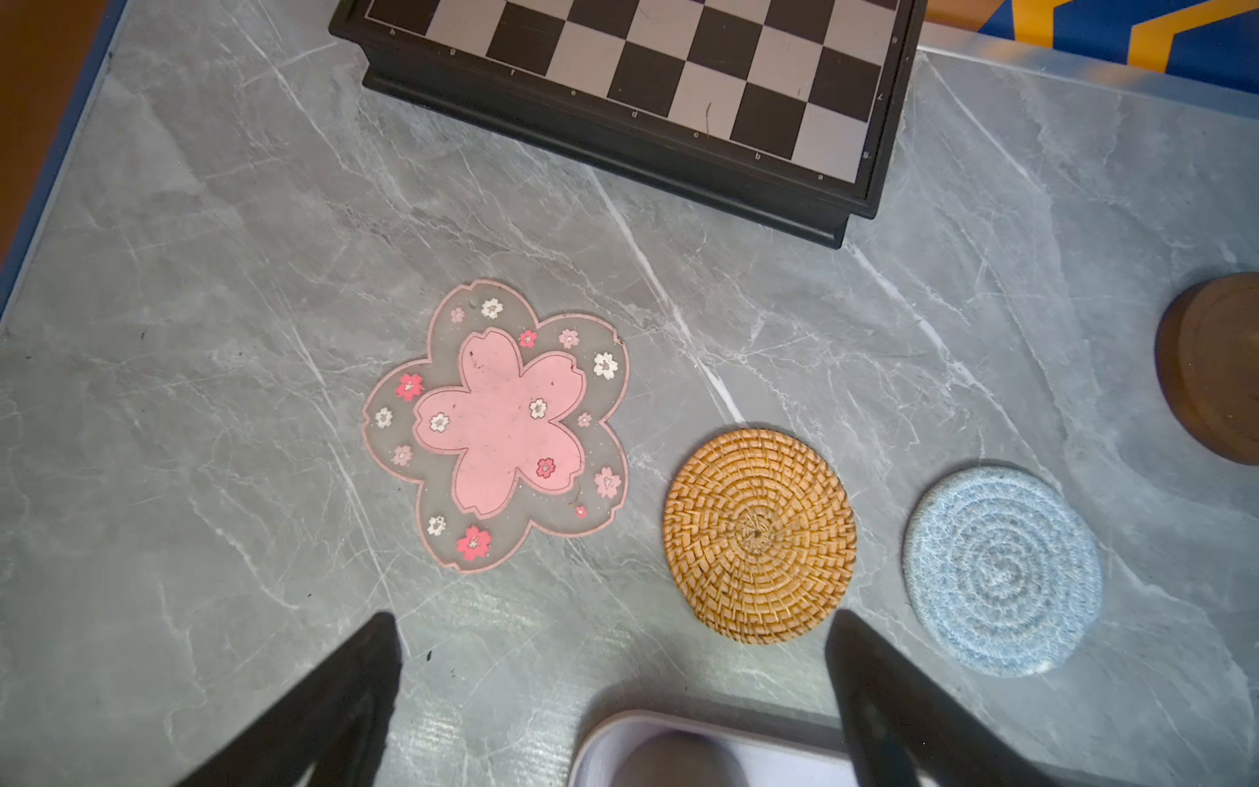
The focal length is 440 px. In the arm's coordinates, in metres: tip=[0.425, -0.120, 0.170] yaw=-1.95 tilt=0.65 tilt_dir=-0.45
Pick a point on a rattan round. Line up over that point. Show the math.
Rattan round: pixel (758, 515)
Where the gripper would land: (602, 534)
Offset right in the picture ≈ 0.087 m
Offset up in the picture ≈ 0.010 m
Picture right, in the arm's axes = (cos(yaw), sin(yaw)) = (cos(-1.95), sin(-1.95)) = (-0.370, -0.929)
Picture up, in the arm's axes = (-sin(yaw), cos(yaw)) = (0.929, -0.370)
Move = offset right · picture right + offset up · picture up = 0.087 · (-0.370, -0.929) + 0.010 · (0.929, -0.370) = (-0.023, -0.085) m
New position = tip + move = (0.425, -0.120) + (-0.023, -0.085) = (0.402, -0.205) m
Distance to move = √((-0.023)² + (-0.085)²) = 0.088 m
Already lined up (within 0.02 m)? 0.088 ≥ 0.02, so no
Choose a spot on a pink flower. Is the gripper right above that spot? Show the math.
Pink flower: pixel (474, 545)
Where the gripper would land: (602, 534)
Offset right in the picture ≈ -0.070 m
Offset up in the picture ≈ -0.004 m
Picture right, in the arm's axes = (cos(yaw), sin(yaw)) = (cos(-1.95), sin(-1.95)) = (-0.370, -0.929)
Picture up, in the arm's axes = (-sin(yaw), cos(yaw)) = (0.929, -0.370)
Move = offset right · picture right + offset up · picture up = -0.070 · (-0.370, -0.929) + (-0.004) · (0.929, -0.370) = (0.022, 0.067) m
New position = tip + move = (0.425, -0.120) + (0.022, 0.067) = (0.447, -0.053) m
Distance to move = √(0.022² + 0.067²) = 0.071 m
Lined up (within 0.02 m)? 0.071 ≥ 0.02, so no
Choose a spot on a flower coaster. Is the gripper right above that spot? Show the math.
Flower coaster: pixel (487, 419)
Where the gripper would land: (602, 534)
Offset right in the picture ≈ -0.066 m
Offset up in the picture ≈ 0.061 m
Picture right, in the arm's axes = (cos(yaw), sin(yaw)) = (cos(-1.95), sin(-1.95)) = (-0.370, -0.929)
Picture up, in the arm's axes = (-sin(yaw), cos(yaw)) = (0.929, -0.370)
Move = offset right · picture right + offset up · picture up = -0.066 · (-0.370, -0.929) + 0.061 · (0.929, -0.370) = (0.081, 0.039) m
New position = tip + move = (0.425, -0.120) + (0.081, 0.039) = (0.506, -0.081) m
Distance to move = √(0.081² + 0.039²) = 0.090 m
Lined up (within 0.02 m)? 0.090 ≥ 0.02, so no
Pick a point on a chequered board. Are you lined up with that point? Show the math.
Chequered board: pixel (758, 72)
Where the gripper would land: (602, 534)
Offset right in the picture ≈ 0.087 m
Offset up in the picture ≈ 0.239 m
Picture right, in the arm's axes = (cos(yaw), sin(yaw)) = (cos(-1.95), sin(-1.95)) = (-0.370, -0.929)
Picture up, in the arm's axes = (-sin(yaw), cos(yaw)) = (0.929, -0.370)
Move = offset right · picture right + offset up · picture up = 0.087 · (-0.370, -0.929) + 0.239 · (0.929, -0.370) = (0.190, -0.169) m
New position = tip + move = (0.425, -0.120) + (0.190, -0.169) = (0.615, -0.289) m
Distance to move = √(0.190² + (-0.169)²) = 0.254 m
Lined up (within 0.02 m)? 0.254 ≥ 0.02, so no
